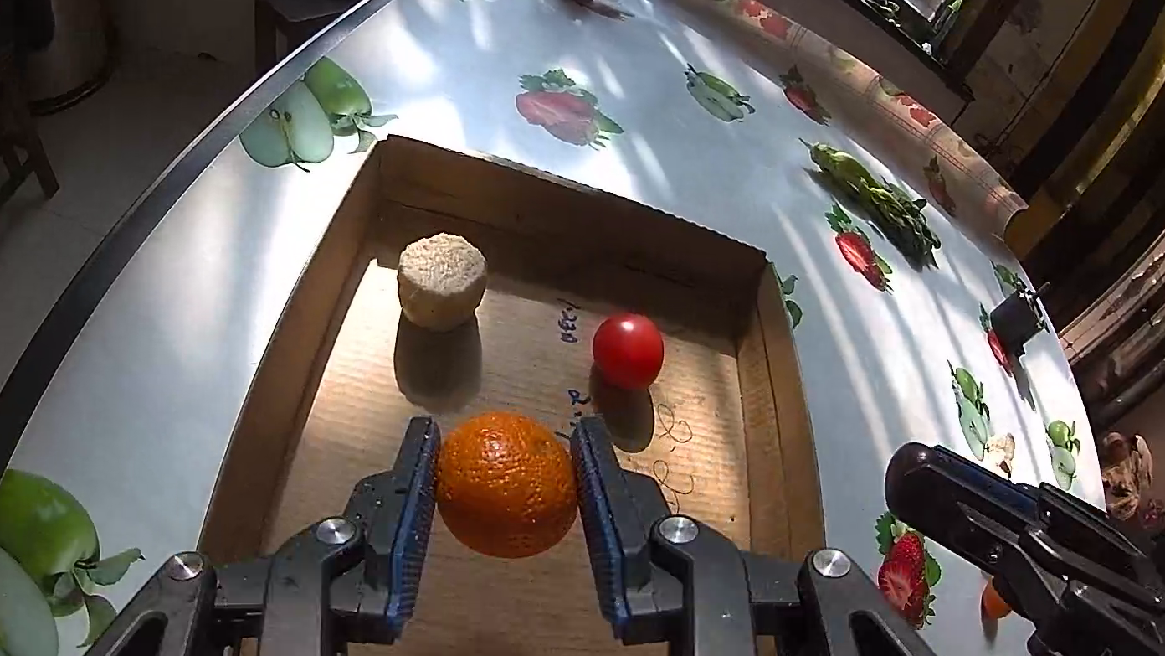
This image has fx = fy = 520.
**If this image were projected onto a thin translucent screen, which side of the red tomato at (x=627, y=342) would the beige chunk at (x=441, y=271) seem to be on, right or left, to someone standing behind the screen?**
Right

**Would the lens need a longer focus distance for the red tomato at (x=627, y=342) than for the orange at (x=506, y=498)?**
Yes

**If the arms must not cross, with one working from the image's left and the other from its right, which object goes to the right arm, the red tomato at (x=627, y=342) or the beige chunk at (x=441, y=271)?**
The red tomato

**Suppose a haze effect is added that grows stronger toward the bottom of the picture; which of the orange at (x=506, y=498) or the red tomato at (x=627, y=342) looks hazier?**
The orange

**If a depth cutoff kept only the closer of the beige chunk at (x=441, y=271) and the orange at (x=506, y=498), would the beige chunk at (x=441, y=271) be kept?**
No

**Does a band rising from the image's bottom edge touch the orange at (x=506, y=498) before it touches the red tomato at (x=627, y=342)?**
Yes

